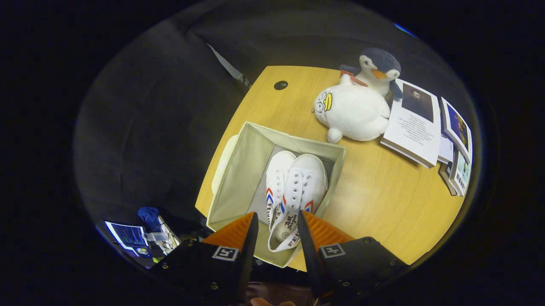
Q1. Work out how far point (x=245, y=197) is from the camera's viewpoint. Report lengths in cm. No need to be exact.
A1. It's 37 centimetres away.

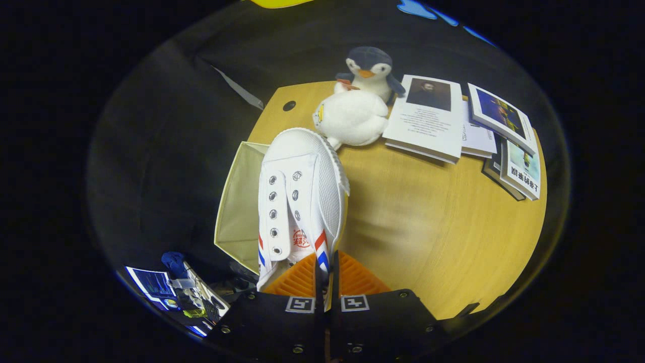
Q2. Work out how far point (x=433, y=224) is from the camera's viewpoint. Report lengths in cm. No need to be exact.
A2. It's 31 centimetres away.

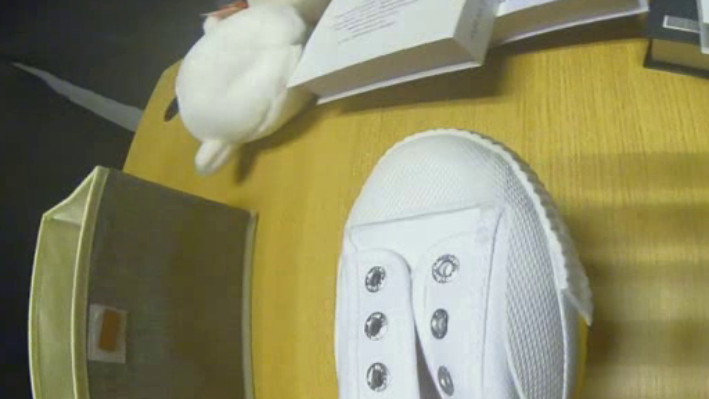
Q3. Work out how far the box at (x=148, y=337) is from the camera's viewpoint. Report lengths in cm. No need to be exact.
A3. It's 32 centimetres away.

